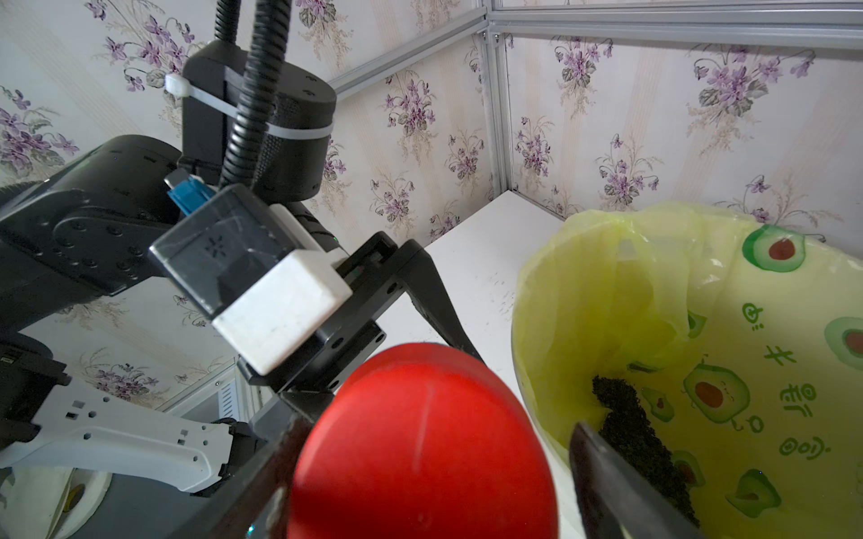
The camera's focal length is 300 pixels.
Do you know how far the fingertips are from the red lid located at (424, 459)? approx. 0.024 metres
